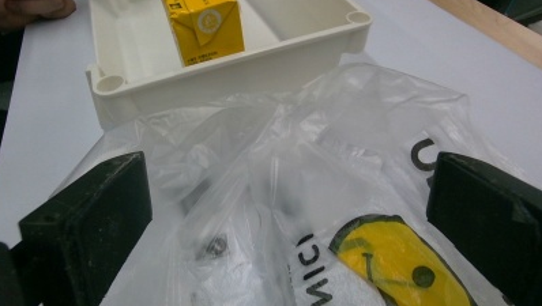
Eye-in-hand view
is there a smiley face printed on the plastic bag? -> yes, there's a yellow smiley face on the bag.
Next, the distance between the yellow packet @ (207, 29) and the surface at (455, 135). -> Roughly 15.6 cm.
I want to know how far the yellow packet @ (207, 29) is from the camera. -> Roughly 17.7 cm.
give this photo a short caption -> gripper over a clear plastic bag
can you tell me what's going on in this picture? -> a gripper with two dark fingers is over a crumpled see-through plastic bag with a yellow smiley face on it, and behind it a small yellow box sits in a cream tray on a white surface.
